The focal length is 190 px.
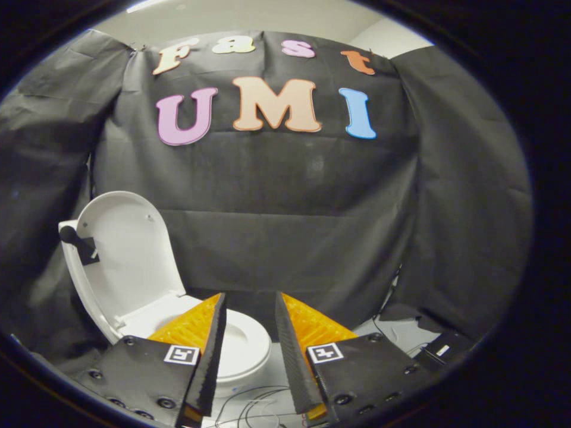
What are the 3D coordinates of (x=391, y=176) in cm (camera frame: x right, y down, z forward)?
(50.3, -20.0, 80.2)

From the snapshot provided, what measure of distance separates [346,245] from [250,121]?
2.337 feet

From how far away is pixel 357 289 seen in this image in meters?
0.837

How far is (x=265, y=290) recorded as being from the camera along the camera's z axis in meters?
0.820

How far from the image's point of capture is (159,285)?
0.499 m

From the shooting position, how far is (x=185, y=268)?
75.9 centimetres

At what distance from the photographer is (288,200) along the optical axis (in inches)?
30.04

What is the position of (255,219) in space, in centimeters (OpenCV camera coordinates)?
(-11.8, 2.3, 76.3)

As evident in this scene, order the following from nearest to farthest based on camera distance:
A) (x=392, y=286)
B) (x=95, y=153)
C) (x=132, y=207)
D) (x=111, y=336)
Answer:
(x=111, y=336) < (x=132, y=207) < (x=95, y=153) < (x=392, y=286)

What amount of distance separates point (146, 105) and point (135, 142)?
0.745 feet

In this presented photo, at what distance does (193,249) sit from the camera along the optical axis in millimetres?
751

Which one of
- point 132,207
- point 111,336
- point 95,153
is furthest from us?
point 95,153

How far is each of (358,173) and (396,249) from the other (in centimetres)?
46.4

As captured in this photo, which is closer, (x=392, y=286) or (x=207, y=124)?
(x=207, y=124)

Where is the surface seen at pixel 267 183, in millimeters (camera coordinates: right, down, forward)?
(-65, -133, 742)

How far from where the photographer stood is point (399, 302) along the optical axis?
864 millimetres

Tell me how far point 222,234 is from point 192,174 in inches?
12.14

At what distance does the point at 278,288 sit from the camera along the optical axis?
82.4 cm

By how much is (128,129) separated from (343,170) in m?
0.997

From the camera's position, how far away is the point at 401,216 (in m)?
0.821

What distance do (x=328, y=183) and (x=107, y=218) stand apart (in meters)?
0.771

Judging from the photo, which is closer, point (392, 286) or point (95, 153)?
point (95, 153)

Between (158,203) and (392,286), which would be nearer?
(158,203)
